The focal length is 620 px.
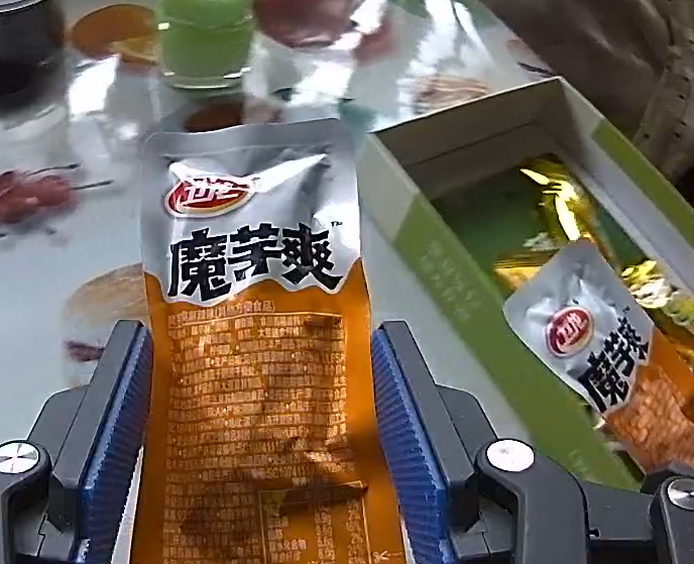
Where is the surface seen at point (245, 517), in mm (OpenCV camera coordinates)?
(-18, 46, 112)

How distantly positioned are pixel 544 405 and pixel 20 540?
0.20 metres

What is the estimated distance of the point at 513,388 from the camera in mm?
246

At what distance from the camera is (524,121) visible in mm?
348

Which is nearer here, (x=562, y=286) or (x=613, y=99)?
(x=562, y=286)

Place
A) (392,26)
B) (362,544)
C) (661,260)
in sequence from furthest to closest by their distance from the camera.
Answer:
(392,26) → (661,260) → (362,544)

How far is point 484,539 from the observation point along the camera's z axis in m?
0.07

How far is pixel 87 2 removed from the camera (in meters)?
0.34

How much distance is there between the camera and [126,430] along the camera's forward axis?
9.4cm

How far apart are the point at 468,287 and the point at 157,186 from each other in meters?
0.14

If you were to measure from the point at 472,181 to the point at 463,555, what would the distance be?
26.6 cm

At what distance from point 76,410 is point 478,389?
0.634 feet

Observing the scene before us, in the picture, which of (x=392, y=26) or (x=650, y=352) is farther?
(x=392, y=26)

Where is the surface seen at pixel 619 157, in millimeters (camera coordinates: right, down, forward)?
(157, -64, 324)

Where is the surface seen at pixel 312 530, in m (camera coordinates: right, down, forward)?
(-0.005, 0.048, 0.114)

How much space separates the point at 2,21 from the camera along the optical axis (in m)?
0.26

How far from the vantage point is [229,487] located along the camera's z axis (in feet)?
0.38

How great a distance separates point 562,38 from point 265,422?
0.62 meters

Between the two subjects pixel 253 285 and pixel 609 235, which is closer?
pixel 253 285

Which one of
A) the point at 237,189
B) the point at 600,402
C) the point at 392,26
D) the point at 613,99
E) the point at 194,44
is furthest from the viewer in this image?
the point at 613,99

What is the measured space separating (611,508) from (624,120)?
65.3 cm

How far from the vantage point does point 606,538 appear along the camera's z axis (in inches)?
2.88

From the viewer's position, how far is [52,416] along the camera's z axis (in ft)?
0.29
